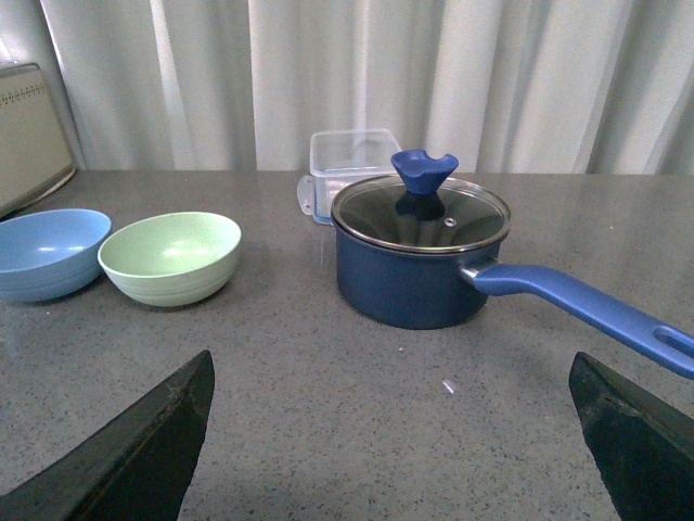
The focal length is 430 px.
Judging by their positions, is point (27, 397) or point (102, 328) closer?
point (27, 397)

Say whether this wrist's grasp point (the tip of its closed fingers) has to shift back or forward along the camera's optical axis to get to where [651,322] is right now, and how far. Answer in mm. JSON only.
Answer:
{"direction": "forward", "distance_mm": 155}

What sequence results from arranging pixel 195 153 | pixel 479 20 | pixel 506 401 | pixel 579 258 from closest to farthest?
1. pixel 506 401
2. pixel 579 258
3. pixel 479 20
4. pixel 195 153

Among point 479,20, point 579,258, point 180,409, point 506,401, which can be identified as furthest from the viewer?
point 479,20

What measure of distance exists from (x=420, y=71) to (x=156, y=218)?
0.487 m

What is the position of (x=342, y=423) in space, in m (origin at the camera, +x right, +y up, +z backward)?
(-0.004, -0.114, -0.310)

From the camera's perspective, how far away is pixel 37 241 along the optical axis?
1.615 ft

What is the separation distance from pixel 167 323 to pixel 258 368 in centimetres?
11.3

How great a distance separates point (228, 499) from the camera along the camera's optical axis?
0.861 feet

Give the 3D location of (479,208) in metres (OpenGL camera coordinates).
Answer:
(0.126, 0.054, -0.409)

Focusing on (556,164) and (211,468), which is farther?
(556,164)

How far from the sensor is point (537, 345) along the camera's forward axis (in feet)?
1.252

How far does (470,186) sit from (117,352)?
37.2 cm

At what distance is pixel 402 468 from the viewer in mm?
280

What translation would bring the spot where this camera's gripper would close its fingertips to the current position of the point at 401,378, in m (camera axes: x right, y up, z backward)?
(0.036, -0.068, -0.249)

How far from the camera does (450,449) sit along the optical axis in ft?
0.960

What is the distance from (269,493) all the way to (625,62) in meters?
0.829

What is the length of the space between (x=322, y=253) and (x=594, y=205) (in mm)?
435

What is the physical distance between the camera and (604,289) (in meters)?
0.464

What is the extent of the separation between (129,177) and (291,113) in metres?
0.307

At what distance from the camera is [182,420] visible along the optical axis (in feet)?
0.273

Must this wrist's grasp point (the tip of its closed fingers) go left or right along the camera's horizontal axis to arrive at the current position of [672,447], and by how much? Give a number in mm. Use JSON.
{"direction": "right", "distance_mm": 47}

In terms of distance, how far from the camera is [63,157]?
0.723 m

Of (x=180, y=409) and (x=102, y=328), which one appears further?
(x=102, y=328)

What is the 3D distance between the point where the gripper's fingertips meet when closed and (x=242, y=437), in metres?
0.236

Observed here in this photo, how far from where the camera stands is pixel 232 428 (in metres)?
0.307

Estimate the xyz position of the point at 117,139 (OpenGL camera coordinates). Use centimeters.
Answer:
(-40.3, 22.1, -75.1)
